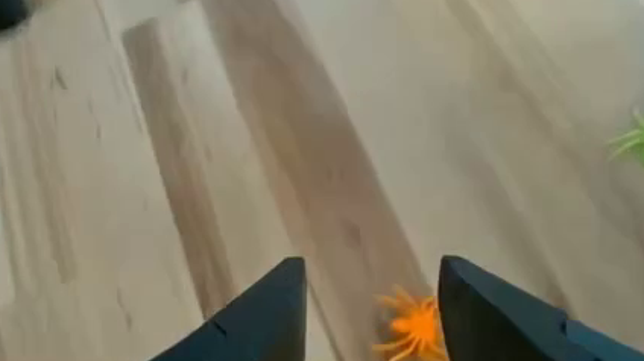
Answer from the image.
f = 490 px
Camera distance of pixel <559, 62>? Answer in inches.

The depth is 8.2in.

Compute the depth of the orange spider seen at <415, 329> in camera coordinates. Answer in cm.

Looks like 18.3cm.

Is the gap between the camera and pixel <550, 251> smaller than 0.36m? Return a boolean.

True

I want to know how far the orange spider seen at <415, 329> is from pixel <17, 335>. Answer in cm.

Best guess: 17.0cm.

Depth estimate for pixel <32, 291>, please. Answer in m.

Roughly 0.218m.

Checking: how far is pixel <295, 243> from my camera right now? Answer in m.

0.204m.

